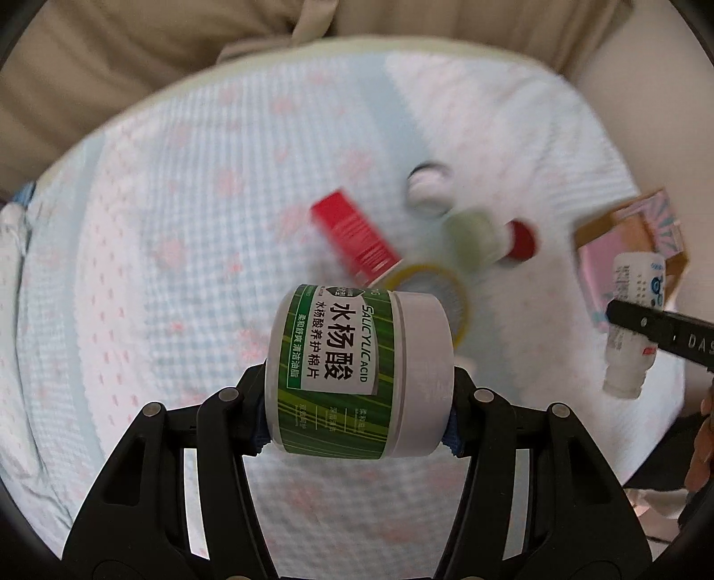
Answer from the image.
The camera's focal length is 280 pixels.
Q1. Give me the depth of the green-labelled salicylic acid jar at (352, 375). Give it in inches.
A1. approximately 2.9 in

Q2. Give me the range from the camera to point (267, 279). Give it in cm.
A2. approximately 30.9 cm

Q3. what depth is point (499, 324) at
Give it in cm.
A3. approximately 30.7 cm

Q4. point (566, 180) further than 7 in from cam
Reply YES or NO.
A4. YES

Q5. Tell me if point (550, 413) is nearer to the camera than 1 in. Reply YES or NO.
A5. NO

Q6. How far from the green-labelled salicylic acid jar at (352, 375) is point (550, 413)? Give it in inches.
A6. approximately 2.5 in

